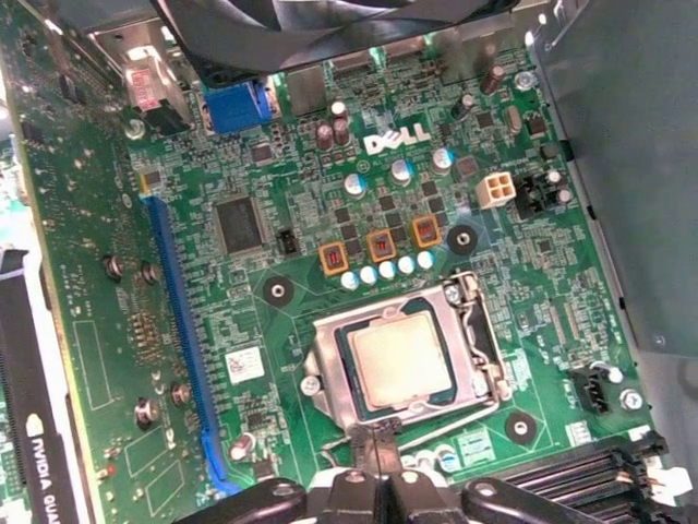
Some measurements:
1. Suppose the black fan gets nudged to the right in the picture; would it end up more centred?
yes
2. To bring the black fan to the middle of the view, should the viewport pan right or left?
left
